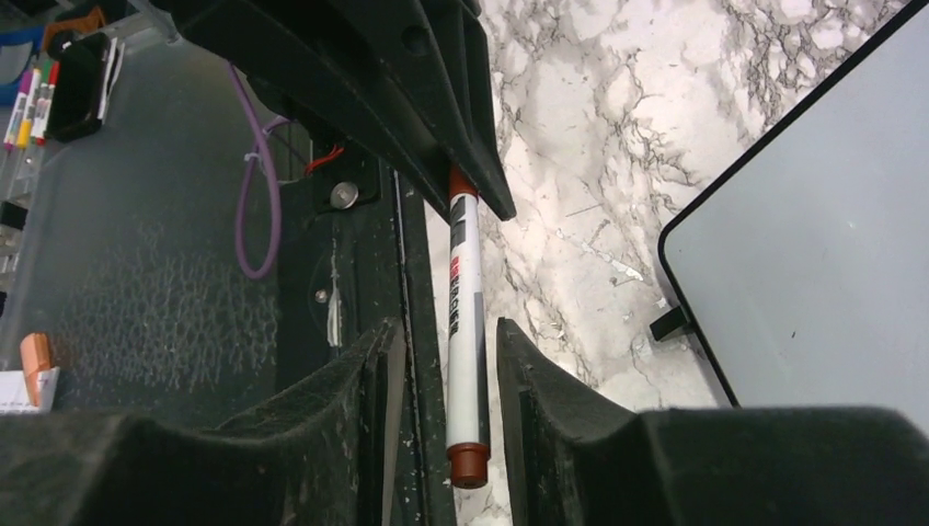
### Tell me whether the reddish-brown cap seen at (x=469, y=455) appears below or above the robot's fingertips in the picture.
below

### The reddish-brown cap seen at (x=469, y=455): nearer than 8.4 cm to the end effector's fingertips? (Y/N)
Y

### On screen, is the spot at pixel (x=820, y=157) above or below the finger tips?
above

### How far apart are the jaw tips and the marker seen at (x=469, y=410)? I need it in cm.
3.7 cm

